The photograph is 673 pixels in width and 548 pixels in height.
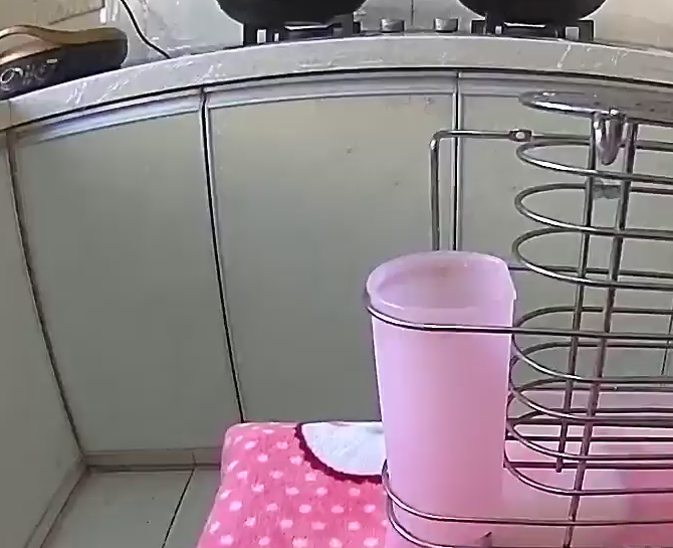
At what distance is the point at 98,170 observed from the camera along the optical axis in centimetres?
102.2

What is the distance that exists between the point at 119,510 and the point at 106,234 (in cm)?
52.5

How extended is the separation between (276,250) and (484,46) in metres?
0.461

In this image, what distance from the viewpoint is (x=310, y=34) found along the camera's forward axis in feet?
3.960

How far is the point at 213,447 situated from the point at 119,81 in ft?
2.317

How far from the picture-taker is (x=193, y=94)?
0.967 m

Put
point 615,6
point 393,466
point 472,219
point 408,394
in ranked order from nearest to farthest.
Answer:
point 408,394
point 393,466
point 472,219
point 615,6

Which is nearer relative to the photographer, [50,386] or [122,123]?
[122,123]

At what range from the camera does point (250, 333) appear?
1092mm

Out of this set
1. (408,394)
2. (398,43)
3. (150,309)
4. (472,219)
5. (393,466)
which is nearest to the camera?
(408,394)

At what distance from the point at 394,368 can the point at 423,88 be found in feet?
2.472

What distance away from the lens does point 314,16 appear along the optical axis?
1164 mm

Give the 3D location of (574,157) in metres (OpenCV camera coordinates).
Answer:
(0.366, -0.199, 0.936)

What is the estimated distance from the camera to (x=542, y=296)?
1.018 meters

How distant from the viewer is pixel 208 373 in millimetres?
1126

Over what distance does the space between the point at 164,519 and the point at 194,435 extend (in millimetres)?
175

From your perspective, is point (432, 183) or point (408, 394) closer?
point (408, 394)

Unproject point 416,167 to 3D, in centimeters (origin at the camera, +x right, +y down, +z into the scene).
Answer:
(11.9, -17.0, 97.2)

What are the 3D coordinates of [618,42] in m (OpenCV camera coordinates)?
(0.650, -0.614, 1.371)

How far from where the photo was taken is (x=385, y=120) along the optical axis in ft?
3.129

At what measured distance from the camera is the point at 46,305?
1110 mm

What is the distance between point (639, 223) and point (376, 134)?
1.493 ft

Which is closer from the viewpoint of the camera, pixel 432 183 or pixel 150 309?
pixel 432 183
